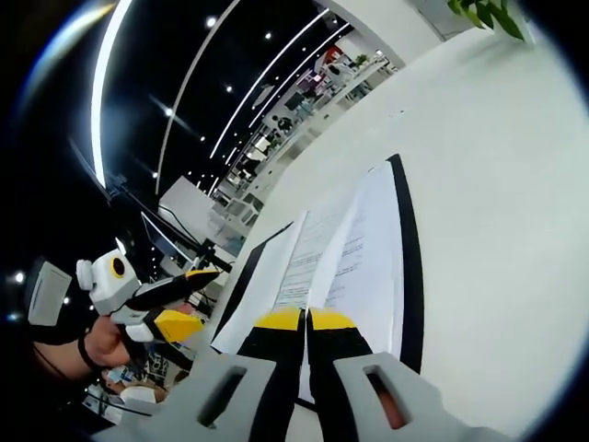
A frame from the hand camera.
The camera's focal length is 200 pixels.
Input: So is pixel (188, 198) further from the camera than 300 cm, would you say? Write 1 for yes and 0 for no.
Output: 1
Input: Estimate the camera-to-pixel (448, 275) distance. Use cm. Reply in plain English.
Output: 10.7 cm, roughly.
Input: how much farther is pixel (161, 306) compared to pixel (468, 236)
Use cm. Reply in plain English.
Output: Close to 9.4 cm.
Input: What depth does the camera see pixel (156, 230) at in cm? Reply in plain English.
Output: Depth: 49.5 cm.
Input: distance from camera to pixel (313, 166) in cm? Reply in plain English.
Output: Approximately 62.8 cm.
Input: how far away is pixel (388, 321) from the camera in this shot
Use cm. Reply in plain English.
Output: Somewhere near 11.7 cm.
